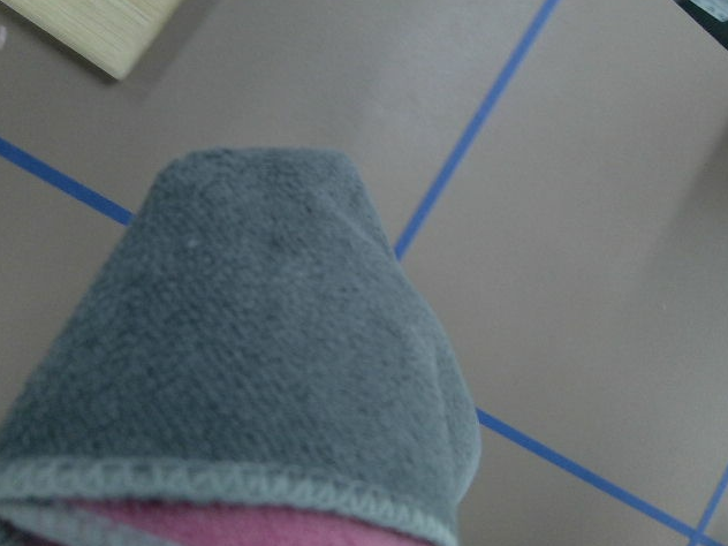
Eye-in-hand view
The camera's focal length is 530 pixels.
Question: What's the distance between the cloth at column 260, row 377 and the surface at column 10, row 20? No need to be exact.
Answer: 373 millimetres

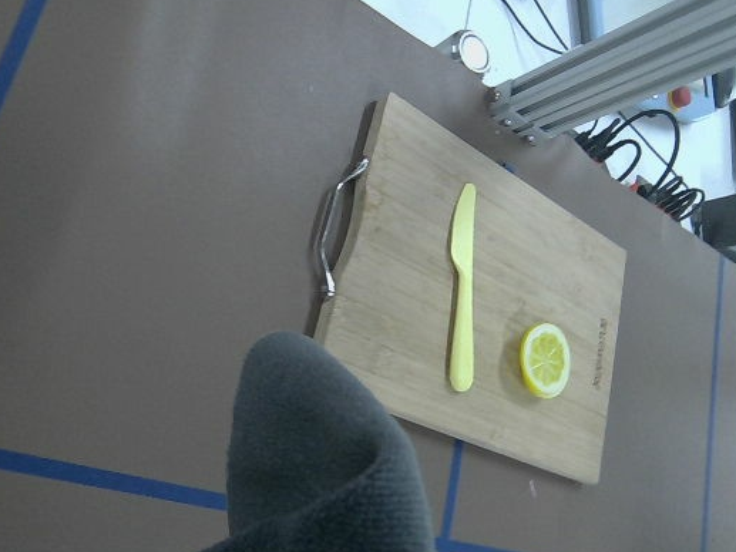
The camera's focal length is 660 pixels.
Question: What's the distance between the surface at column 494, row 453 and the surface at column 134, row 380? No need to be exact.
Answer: 314 millimetres

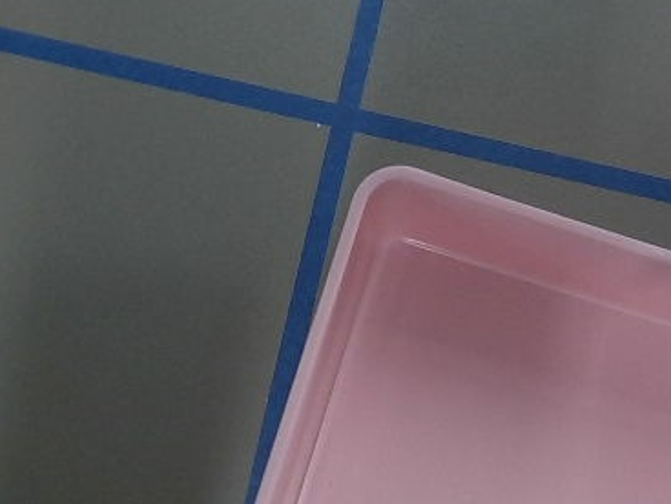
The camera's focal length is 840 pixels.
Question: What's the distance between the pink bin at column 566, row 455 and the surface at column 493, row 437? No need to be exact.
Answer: 33 millimetres

